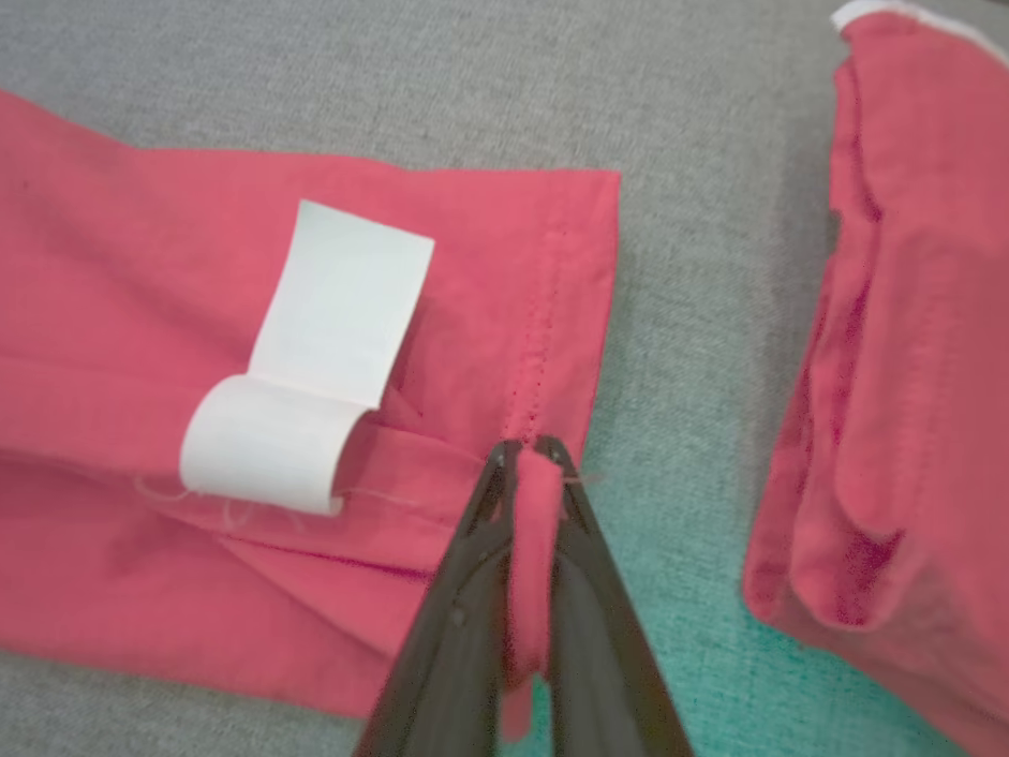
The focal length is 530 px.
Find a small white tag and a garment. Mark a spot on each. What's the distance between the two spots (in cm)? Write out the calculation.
Small white tag: at (275, 417), depth ≈ 9.0 cm
Garment: at (60, 256), depth ≈ 12.0 cm
Offset in the image plane ≈ 7.6 cm
Depth offset = 12.0 - 9.0 = 3.0 cm
Straight-line distance = √(offset in the image plane² + depth offset²) = √(7.6² + 3.0²) = 8.2 cm
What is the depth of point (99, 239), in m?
0.118
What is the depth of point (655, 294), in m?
0.130
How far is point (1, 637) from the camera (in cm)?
10.5
